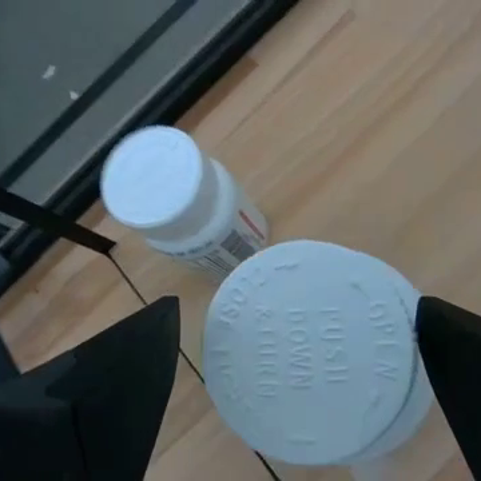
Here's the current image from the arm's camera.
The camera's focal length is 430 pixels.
- To bring the small white bottle at column 170, row 194 to the big white bottle at column 311, row 354, is the motion to the right or to the left in the image?
- Right
- Imagine the robot picked up the small white bottle at column 170, row 194 and placed it at the big white bottle at column 311, row 354. Would it have moved the object closer to the camera or farther from the camera?
- Closer
- Should the gripper go down or up in the frame to widen its gap from the small white bottle at column 170, row 194?
- Down
- Which vertical direction in the frame gets the small white bottle at column 170, row 194 over to the big white bottle at column 311, row 354?
- Down
